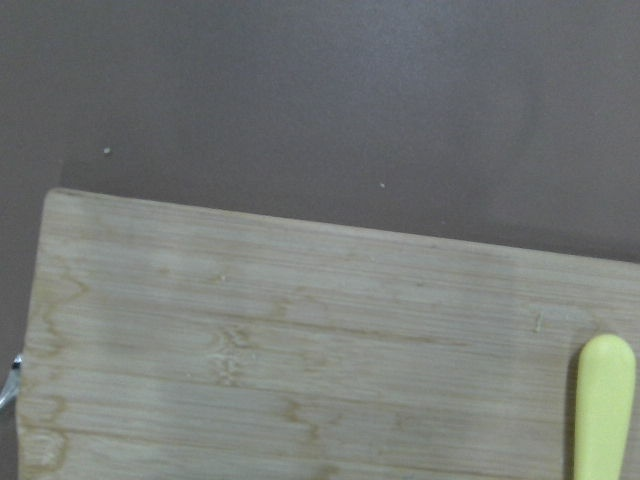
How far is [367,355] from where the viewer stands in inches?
6.59

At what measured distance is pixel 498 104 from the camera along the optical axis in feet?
0.63

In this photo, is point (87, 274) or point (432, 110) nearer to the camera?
point (87, 274)

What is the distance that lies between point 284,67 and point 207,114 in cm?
3.6

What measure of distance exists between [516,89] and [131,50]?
0.514 ft

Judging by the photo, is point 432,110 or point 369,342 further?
point 432,110

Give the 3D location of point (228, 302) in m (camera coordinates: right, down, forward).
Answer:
(-0.033, 0.023, 0.165)

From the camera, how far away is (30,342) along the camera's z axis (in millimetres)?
160

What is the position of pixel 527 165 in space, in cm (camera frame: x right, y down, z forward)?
(8.5, -3.0, 19.2)

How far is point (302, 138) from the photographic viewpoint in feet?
0.61

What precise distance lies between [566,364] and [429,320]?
5.5 cm

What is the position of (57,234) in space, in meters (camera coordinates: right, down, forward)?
(-0.092, -0.001, 0.162)

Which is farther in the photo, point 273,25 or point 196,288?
point 273,25

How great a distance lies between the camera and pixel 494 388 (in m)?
0.17

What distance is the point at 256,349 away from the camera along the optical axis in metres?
0.17

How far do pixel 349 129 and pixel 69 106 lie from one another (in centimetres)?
11.0

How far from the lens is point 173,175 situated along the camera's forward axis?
0.18 m

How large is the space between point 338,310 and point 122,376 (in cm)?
7.9

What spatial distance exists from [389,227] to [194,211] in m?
0.08

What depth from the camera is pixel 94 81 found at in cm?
18.1

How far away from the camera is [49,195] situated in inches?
6.38
